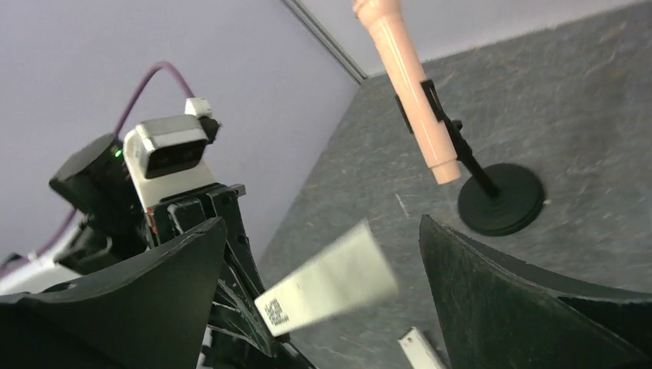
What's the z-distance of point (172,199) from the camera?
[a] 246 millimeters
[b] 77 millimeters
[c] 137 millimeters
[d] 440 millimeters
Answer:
[a]
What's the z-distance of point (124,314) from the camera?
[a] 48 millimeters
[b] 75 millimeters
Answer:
[b]
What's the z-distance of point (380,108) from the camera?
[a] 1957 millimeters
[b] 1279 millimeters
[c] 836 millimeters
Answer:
[c]
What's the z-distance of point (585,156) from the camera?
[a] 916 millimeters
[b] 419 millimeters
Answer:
[b]
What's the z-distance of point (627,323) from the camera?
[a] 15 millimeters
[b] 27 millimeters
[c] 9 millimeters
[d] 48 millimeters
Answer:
[d]
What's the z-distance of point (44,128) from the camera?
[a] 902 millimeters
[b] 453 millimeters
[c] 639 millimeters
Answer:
[c]
